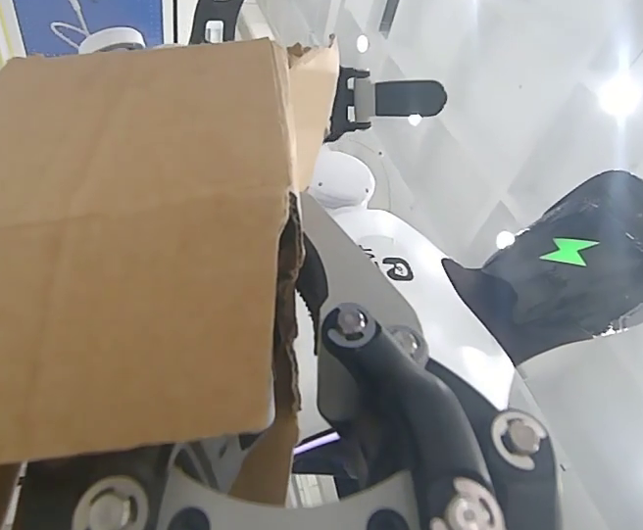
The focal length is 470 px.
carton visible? yes
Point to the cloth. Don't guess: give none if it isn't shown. none
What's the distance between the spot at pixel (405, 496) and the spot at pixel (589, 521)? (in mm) 5580
